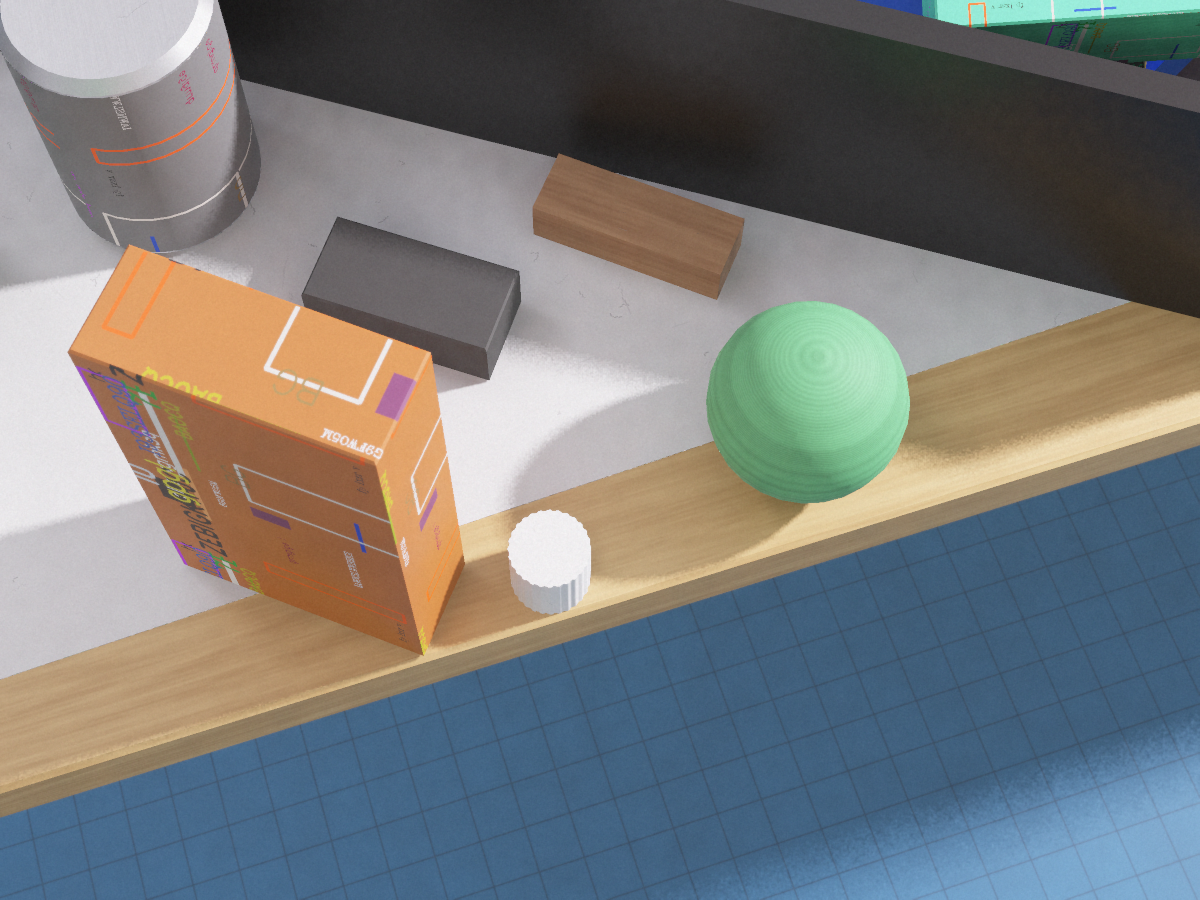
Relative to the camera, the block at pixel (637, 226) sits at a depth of 69 cm.
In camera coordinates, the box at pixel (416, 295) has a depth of 68 cm.
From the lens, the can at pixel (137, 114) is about 62 cm away.
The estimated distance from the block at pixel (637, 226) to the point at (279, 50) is 15 cm.
